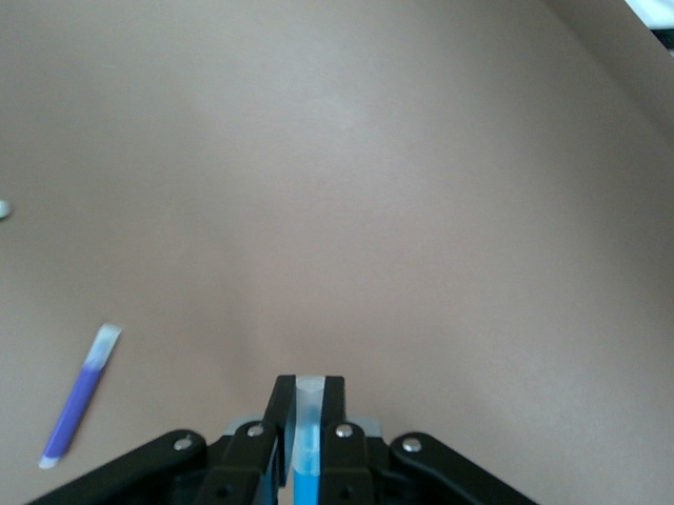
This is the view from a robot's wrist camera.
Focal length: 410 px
Which of the blue marker at (308,420) and the spot at pixel (546,89) is at the greater distance from the camera?
The spot at pixel (546,89)

The spot at pixel (623,126) — depth? No need to be exact. Write numbers in words.
Twelve inches

What distance separates the spot at pixel (623,126) from the blue marker at (308,420)? No need to be exact. Write numbers in words.
Twelve inches

